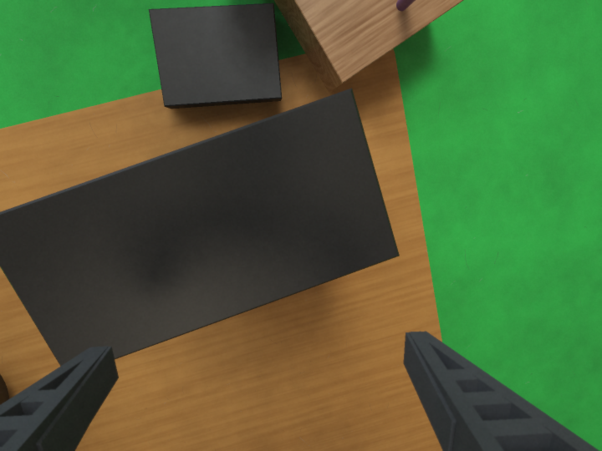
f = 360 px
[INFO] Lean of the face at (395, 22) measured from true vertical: 90 degrees
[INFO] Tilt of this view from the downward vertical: 15 degrees
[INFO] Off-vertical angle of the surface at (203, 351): 90 degrees
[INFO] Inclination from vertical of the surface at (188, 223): 90 degrees
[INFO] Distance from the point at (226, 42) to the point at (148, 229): 17 cm
